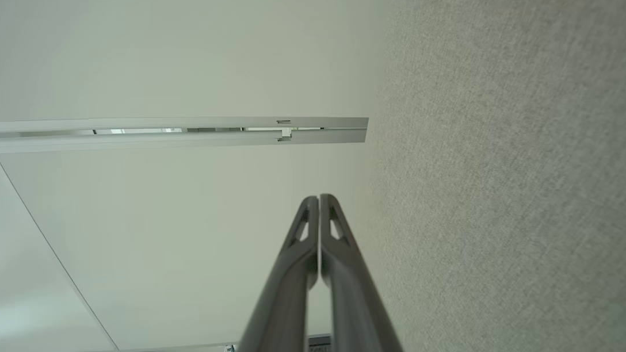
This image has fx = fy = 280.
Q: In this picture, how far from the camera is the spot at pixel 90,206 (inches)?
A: 25.9 in
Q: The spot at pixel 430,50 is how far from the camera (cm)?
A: 25.2 cm
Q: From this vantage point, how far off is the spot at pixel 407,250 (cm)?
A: 30.5 cm
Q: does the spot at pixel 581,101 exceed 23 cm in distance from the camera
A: no
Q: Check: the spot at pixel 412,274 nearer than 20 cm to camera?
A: no
